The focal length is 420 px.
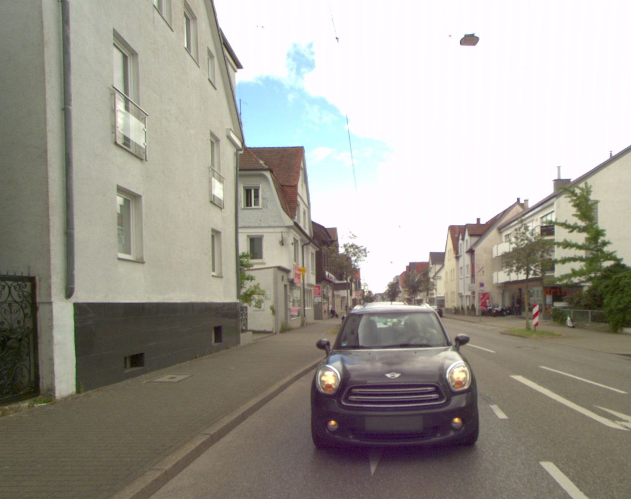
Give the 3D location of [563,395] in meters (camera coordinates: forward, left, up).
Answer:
(6.45, -4.33, -2.51)

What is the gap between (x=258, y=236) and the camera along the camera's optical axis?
82.7ft

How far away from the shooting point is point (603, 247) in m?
23.2

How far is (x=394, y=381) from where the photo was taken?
3849mm

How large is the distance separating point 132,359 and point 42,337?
7.20 feet

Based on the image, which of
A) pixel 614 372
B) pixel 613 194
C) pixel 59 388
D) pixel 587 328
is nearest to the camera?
pixel 59 388

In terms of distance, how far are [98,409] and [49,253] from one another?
96.8 inches

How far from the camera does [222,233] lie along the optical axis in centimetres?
1424

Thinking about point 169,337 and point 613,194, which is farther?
point 613,194

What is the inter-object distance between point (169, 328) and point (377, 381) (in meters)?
7.53

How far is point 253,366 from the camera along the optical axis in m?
10.9

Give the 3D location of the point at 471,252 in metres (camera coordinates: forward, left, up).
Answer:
(45.77, -17.94, -0.31)

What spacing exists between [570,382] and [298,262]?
2073 cm

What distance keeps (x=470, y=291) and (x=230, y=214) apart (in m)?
37.9

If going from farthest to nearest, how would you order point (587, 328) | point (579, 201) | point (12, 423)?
point (579, 201)
point (587, 328)
point (12, 423)

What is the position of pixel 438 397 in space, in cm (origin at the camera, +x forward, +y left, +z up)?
(362, -115, -137)

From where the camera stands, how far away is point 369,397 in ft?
12.2

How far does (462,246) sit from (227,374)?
153ft

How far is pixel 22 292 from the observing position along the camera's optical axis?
268 inches

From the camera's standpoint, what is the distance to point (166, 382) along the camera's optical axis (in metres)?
8.91

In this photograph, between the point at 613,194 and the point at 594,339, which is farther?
the point at 613,194

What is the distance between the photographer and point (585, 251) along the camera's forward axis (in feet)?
91.9

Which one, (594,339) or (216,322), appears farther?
(594,339)
